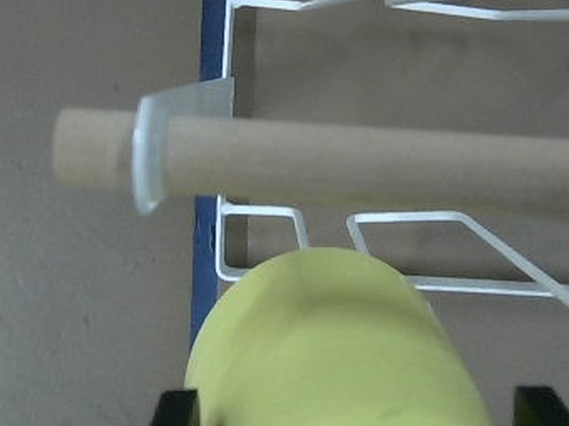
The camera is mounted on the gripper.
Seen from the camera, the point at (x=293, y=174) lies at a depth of 125 mm.
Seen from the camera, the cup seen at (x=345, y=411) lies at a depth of 131 mm.
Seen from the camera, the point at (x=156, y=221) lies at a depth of 305 mm.
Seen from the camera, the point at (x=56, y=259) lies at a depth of 308 mm.
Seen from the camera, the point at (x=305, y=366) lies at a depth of 147 mm.
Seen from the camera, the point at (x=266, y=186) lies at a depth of 126 mm.
